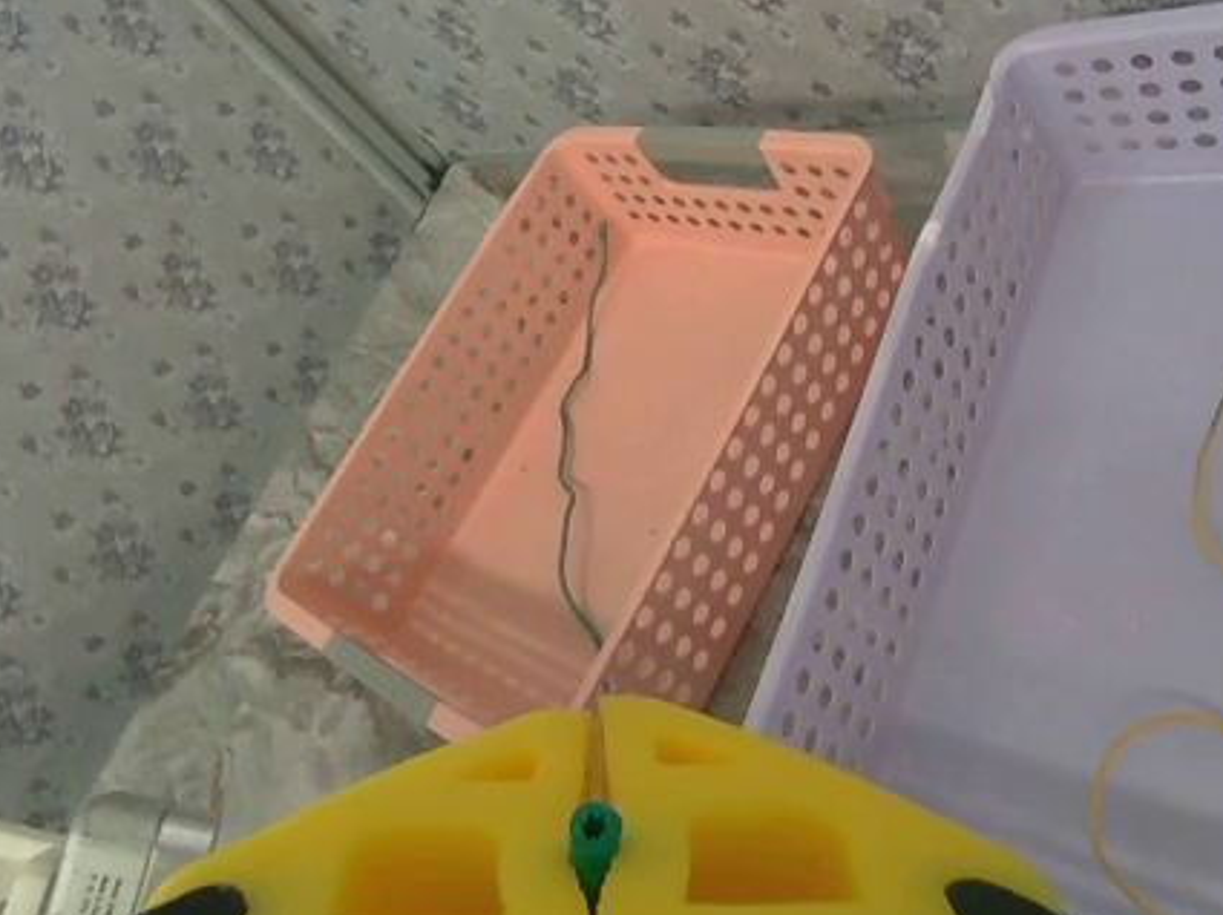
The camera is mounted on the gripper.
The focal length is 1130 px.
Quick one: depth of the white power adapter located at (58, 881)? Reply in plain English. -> Looking through the camera, the white power adapter located at (58, 881) is about 18.2 cm away.
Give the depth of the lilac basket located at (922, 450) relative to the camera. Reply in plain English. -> The z-distance from the camera to the lilac basket located at (922, 450) is 41.8 cm.
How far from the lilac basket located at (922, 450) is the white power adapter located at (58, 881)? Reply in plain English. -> In the real scene, the white power adapter located at (58, 881) and the lilac basket located at (922, 450) are separated by 32.1 cm, point to point.
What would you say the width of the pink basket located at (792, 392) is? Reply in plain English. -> Measured across, the pink basket located at (792, 392) comes to 29.6 cm.
